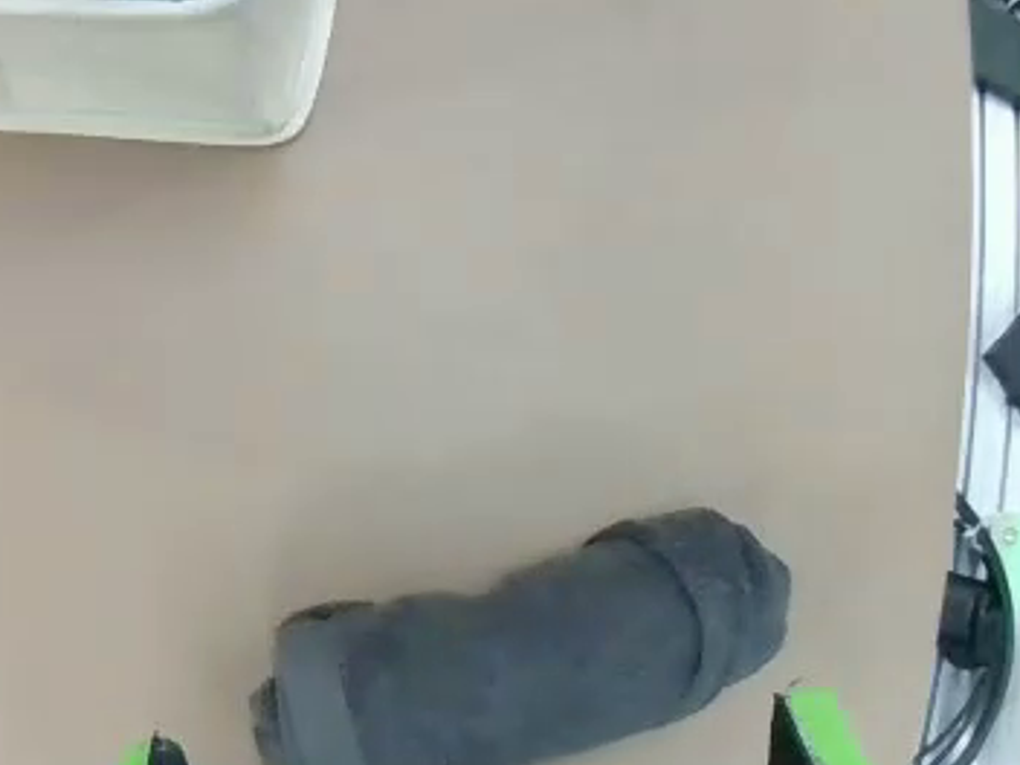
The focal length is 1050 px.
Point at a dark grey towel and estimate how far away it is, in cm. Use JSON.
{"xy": [415, 699], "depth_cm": 36.4}
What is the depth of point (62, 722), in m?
0.442
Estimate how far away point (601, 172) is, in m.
0.444
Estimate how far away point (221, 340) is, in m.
0.444
